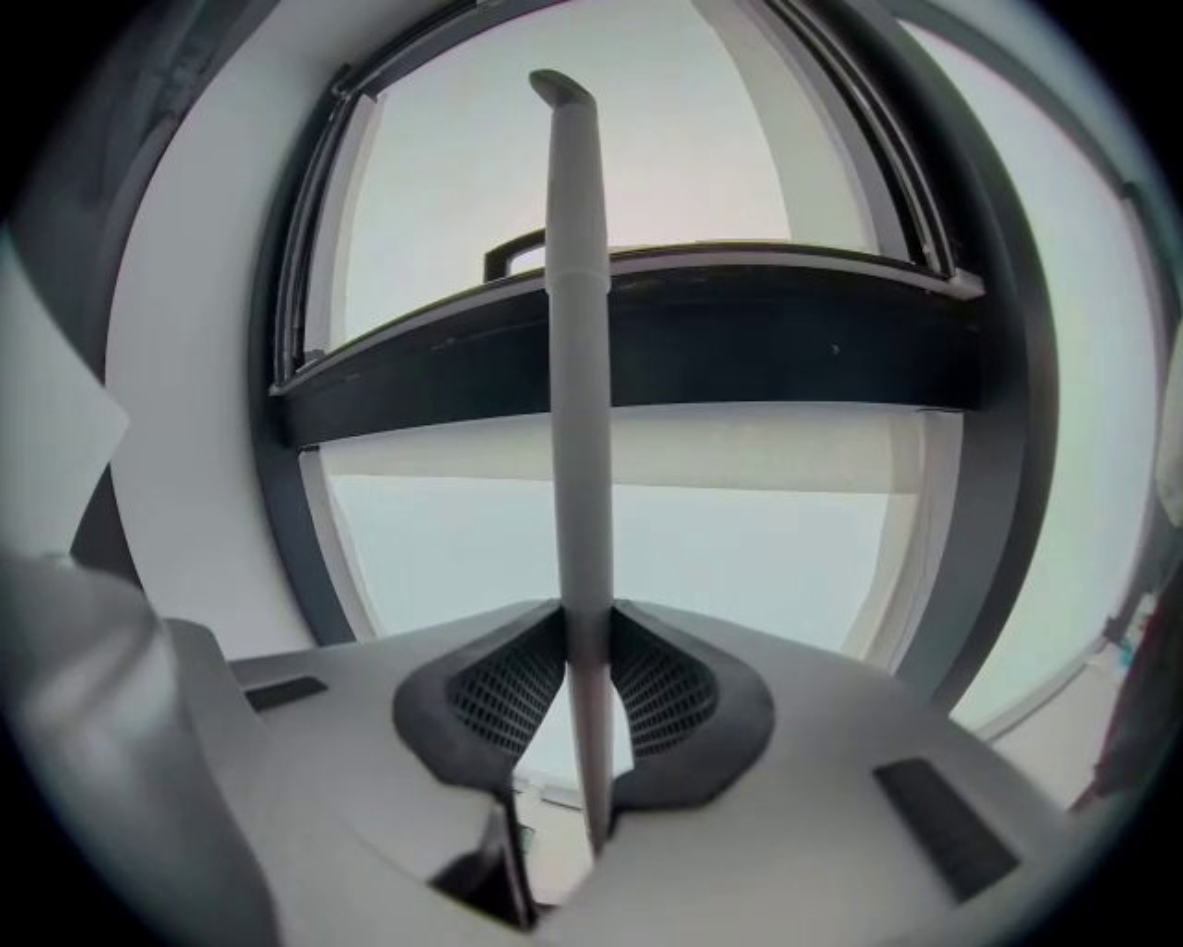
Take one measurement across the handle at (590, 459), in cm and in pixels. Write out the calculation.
Physical size ≈ 2.0 cm
Edges: (553, 461), (611, 458)
Apparent size = √((611 − 553)² + (461 − 458)²) = 58 px
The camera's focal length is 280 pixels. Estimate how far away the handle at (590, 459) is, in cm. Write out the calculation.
Depth = focal length × physical size / apparent size = 280 × 2.0 / 58 = 9.7 cm
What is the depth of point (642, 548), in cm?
26.1
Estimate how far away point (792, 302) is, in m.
0.141
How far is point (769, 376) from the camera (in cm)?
15.9
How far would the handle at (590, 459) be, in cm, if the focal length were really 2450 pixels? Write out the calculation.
Depth = focal length × physical size / apparent size = 2450 × 2.0 / 58 = 84.5 cm
